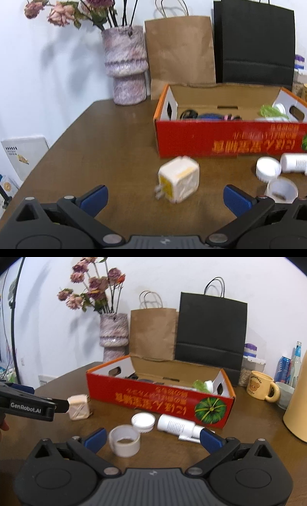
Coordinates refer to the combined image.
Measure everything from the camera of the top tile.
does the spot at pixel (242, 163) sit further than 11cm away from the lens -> yep
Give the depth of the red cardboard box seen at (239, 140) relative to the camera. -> Maybe 26cm.
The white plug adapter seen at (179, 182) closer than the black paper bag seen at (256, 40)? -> yep
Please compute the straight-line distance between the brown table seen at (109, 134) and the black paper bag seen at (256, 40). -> The distance is about 48cm.
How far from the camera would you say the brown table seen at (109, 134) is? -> 40cm from the camera.
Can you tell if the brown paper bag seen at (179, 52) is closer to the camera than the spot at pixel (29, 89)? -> yep
